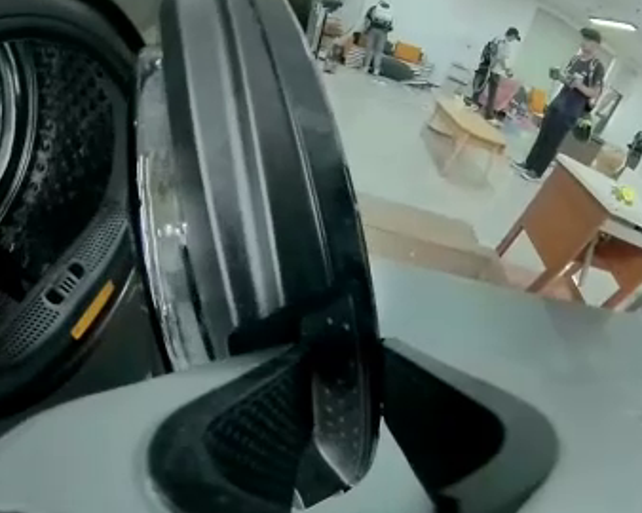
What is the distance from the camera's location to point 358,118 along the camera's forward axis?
8.839 ft

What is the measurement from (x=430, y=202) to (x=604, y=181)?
1.128 metres

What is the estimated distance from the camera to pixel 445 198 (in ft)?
6.528

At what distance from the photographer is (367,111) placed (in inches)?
115.90

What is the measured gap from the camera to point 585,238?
0.820m

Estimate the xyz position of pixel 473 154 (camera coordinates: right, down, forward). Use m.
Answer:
(1.738, -1.114, 2.850)

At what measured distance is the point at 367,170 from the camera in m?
2.009

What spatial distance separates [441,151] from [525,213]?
67.88 inches

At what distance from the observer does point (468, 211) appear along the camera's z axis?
194.5 cm

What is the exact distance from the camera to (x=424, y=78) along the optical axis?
181.38 inches

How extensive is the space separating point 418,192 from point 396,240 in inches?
34.91

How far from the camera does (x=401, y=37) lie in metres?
4.225

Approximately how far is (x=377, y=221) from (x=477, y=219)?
1.027m

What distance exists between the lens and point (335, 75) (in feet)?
12.505

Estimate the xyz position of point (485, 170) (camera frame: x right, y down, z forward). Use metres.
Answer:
(1.716, -0.861, 2.622)

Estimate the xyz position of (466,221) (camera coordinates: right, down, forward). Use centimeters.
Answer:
(100.8, -22.3, 184.2)
